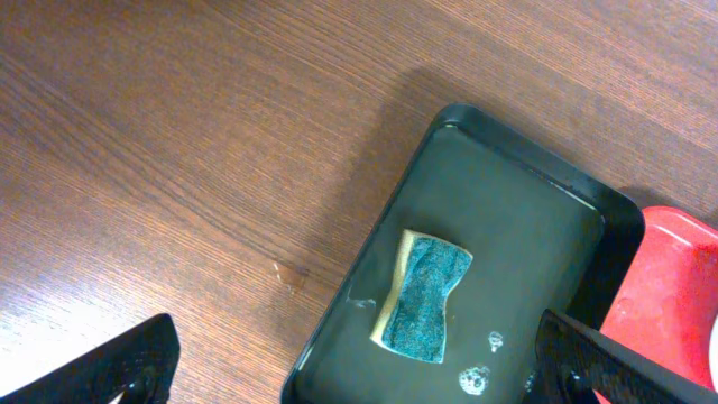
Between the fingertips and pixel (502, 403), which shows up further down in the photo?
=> In the photo, pixel (502, 403) appears further down.
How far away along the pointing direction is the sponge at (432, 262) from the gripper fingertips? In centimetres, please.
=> Looks like 15.9 cm.
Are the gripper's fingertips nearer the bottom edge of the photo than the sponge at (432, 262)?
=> Yes.
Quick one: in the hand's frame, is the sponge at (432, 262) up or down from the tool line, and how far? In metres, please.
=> For the arm to point straight at the sponge at (432, 262), its up/down shift in the gripper's frame is 0.091 m down.
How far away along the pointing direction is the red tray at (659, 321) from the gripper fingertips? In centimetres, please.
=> Looks like 16.7 cm.
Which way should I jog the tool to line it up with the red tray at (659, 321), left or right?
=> Right.
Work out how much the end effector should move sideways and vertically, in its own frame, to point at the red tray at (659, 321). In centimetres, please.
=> Move the gripper 26.1 cm right and 16.0 cm down.
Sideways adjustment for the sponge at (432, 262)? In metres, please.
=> Probably 0.055 m right.
